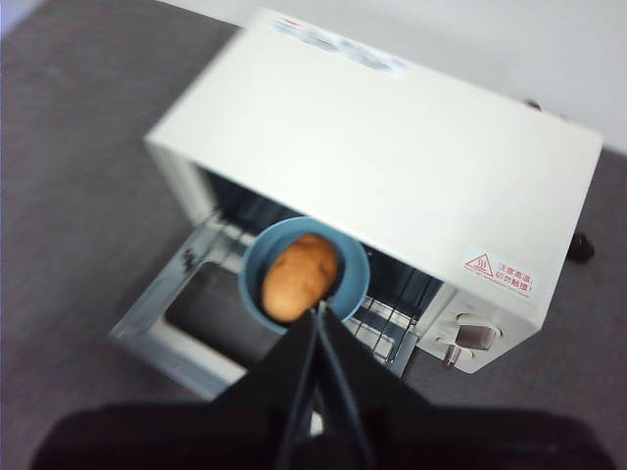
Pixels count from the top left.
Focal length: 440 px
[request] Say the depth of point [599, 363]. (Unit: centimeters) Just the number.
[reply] 50.5
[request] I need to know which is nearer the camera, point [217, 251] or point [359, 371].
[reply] point [359, 371]
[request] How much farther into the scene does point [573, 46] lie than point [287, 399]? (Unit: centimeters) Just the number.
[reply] 46.8
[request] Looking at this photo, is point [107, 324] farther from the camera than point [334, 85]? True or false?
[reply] True.
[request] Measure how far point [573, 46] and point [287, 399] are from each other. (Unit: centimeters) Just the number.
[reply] 62.4
